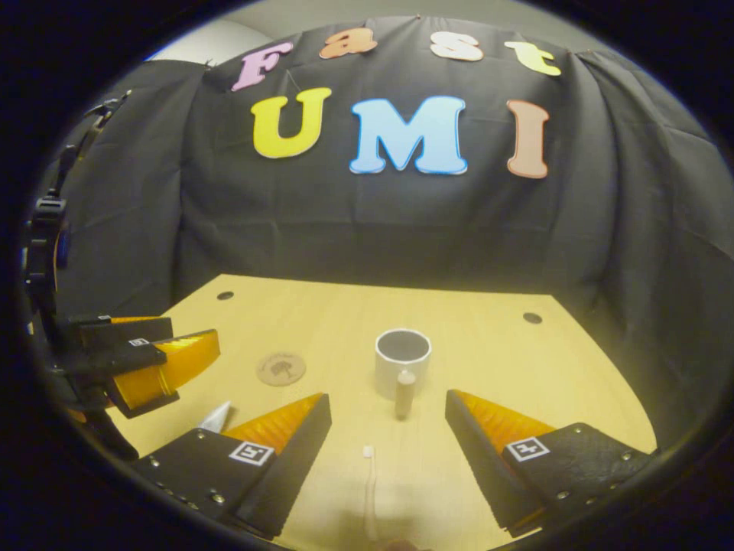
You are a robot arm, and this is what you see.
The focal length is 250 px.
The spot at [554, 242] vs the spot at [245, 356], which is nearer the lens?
The spot at [245, 356].
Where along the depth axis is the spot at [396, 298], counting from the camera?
63.7cm.
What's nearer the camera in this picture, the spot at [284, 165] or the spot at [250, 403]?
The spot at [250, 403].
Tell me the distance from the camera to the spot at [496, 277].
72.9cm.
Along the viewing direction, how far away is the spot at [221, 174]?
76.4cm.
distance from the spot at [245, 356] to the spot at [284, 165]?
69.6cm.
